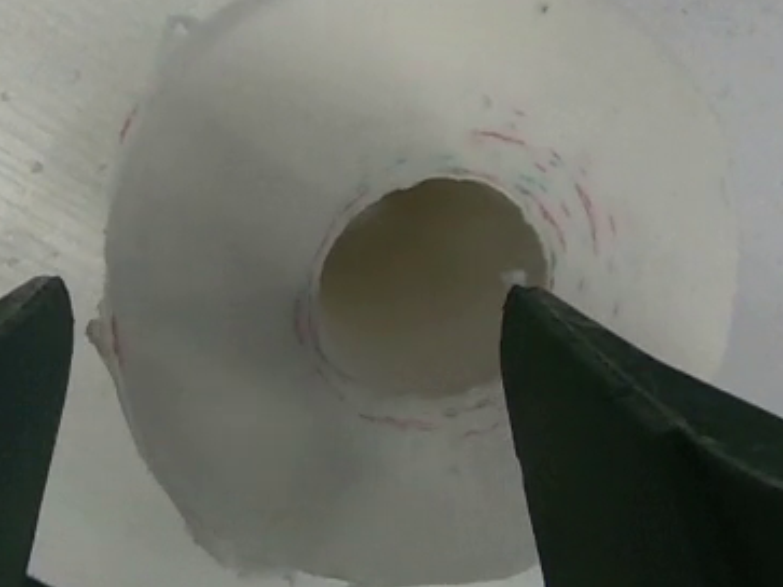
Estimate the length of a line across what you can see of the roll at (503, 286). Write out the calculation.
Actual span ≈ 10.9 cm
Endpoints: (109, 231), (729, 318)
Span in pixels = sqrt((729 - 109)^2 + (318 - 231)^2) = 626 px
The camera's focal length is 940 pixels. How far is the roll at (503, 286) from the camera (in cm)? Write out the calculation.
Distance = focal length * actual span / span in pixels = 940 * 10.9 / 626 = 16.4 cm
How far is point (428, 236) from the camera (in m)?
0.157
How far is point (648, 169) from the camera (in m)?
0.158
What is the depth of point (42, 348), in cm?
13.2
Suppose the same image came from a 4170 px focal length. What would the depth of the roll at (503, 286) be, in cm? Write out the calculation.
Distance = focal length * actual span / span in pixels = 4170 * 10.9 / 626 = 72.6 cm
